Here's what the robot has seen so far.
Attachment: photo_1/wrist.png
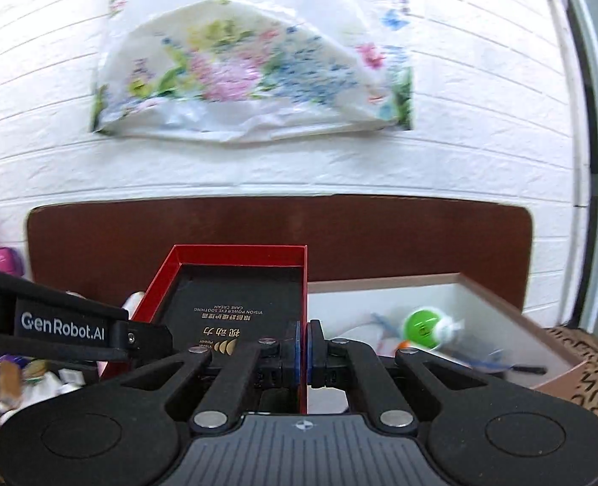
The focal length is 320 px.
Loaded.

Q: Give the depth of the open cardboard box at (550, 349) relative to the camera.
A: Maybe 23 cm.
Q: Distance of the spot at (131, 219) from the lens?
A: It's 39 cm away.
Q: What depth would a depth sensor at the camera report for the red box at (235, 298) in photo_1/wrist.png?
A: The depth is 18 cm.
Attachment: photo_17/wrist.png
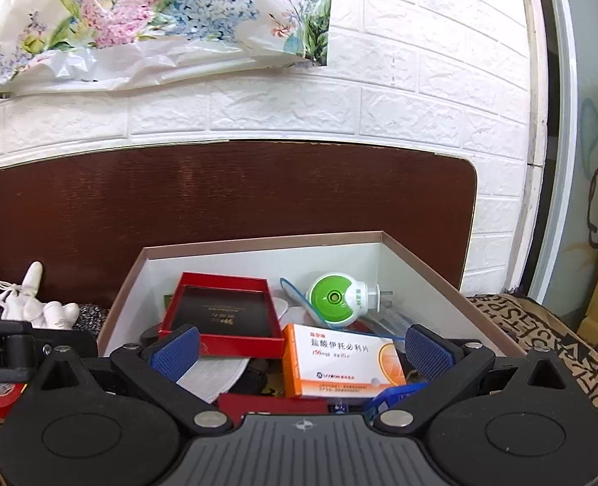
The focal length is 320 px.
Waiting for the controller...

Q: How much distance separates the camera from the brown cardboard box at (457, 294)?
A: Roughly 26 cm.
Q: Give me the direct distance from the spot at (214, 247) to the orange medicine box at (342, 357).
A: 19 cm or so.
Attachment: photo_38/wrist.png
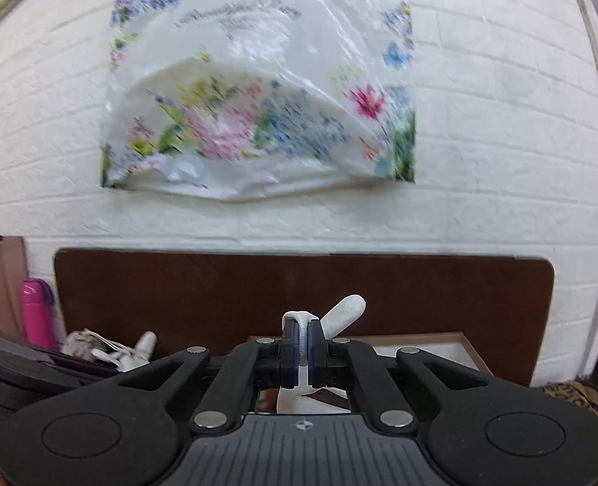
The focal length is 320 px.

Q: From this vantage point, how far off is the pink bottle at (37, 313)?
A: I'd estimate 44 cm.
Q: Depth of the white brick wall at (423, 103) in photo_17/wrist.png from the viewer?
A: It's roughly 41 cm from the lens.
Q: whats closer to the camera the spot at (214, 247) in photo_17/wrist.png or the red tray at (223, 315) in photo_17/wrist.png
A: the red tray at (223, 315) in photo_17/wrist.png
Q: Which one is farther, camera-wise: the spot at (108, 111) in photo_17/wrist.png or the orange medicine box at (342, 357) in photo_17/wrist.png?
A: The spot at (108, 111) in photo_17/wrist.png is deeper.
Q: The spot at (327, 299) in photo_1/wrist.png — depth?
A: Close to 41 cm.
